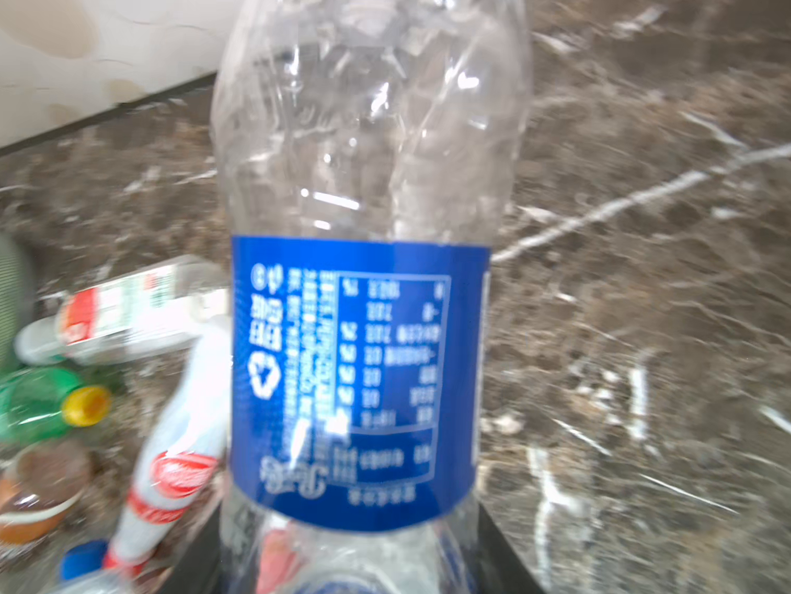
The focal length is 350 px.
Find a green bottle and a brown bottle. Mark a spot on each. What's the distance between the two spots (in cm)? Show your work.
Green bottle: pixel (24, 405), depth ≈ 29.8 cm
Brown bottle: pixel (38, 489), depth ≈ 27.5 cm
Offset across the image ≈ 6.3 cm
Depth offset = 29.8 − 27.5 = 2.3 cm
Straight-line distance = √(offset across the image² + depth offset²) = √(6.3² + 2.3²) = 6.7 cm
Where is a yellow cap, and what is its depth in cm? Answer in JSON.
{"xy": [87, 403], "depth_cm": 29.5}
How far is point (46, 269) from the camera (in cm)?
41.1
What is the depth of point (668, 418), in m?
0.196
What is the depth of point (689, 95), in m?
0.223
